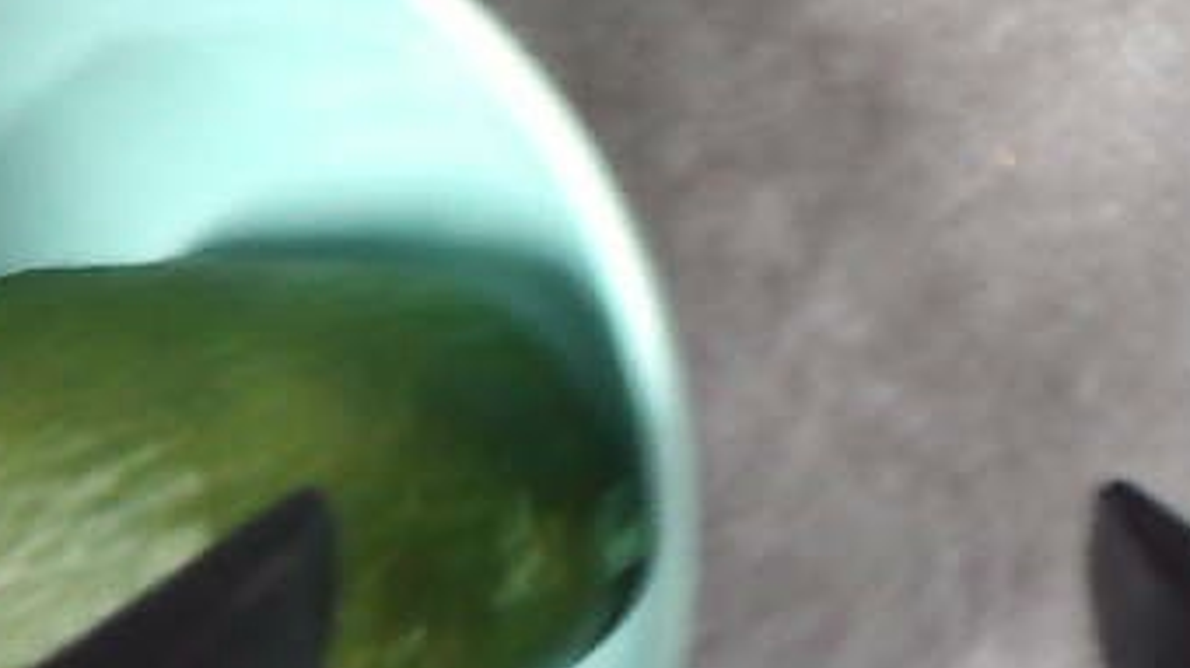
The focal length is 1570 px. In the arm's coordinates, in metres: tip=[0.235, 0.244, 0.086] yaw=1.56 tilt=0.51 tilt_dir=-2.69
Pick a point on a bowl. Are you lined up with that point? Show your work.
Bowl: at (610, 236)
Going straight down, the gripper lands at: (838, 460)
Offset right in the image ≈ -0.010 m
Offset up in the image ≈ 0.023 m
Image right, in the arm's axes = (cos(yaw), sin(yaw)) = (cos(1.56), sin(1.56)) = (0.011, 1.000)
Image up, in the arm's axes = (-sin(yaw), cos(yaw)) = (-1.000, 0.011)
Move = offset right × image right + offset up × image up = -0.010 × (0.011, 1.000) + 0.023 × (-1.000, 0.011) = (-0.023, -0.010) m
Goal = tip + move = (0.235, 0.244) + (-0.023, -0.010) = (0.212, 0.234) m
Distance to move = √((-0.023)² + (-0.010)²) = 0.025 m
Lined up (within 0.02 m)? 0.025 ≥ 0.02, so no
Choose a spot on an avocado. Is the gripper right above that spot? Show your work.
Avocado: at (173, 498)
Going straight down, the gripper lands at: (838, 460)
Offset right in the image ≈ -0.051 m
Offset up in the image ≈ -0.001 m
Image right, in the arm's axes = (cos(yaw), sin(yaw)) = (cos(1.56), sin(1.56)) = (0.011, 1.000)
Image up, in the arm's axes = (-sin(yaw), cos(yaw)) = (-1.000, 0.011)
Move = offset right × image right + offset up × image up = -0.051 × (0.011, 1.000) + (-0.001) × (-1.000, 0.011) = (0.000, -0.051) m
Goal = tip + move = (0.235, 0.244) + (0.000, -0.051) = (0.235, 0.193) m
Distance to move = √(0.000² + (-0.051)²) = 0.051 m
Lined up (within 0.02 m)? 0.051 ≥ 0.02, so no
